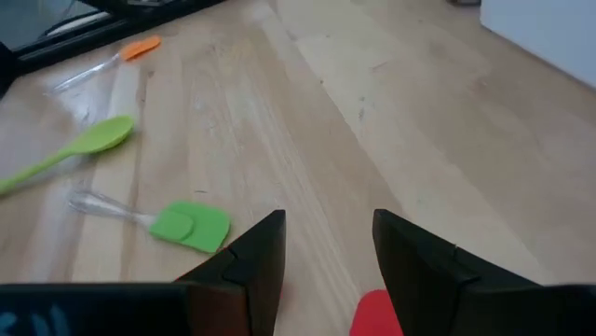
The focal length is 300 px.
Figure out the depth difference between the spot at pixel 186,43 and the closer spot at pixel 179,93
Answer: Around 8.2 centimetres.
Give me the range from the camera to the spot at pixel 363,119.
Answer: Around 25.0 centimetres.
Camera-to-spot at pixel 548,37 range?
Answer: Around 23.3 centimetres.
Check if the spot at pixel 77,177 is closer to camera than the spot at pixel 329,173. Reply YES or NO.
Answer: NO.
